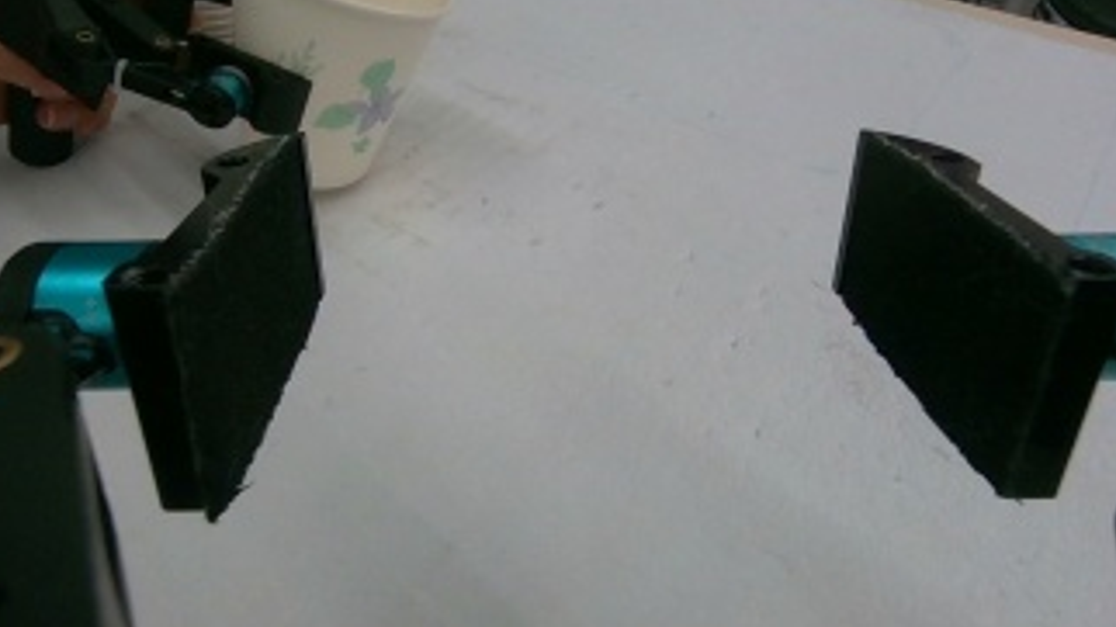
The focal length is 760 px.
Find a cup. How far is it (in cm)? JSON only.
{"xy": [344, 1], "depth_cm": 23.9}
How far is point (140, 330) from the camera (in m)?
0.07
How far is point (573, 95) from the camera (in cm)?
36.1
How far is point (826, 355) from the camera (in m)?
0.23
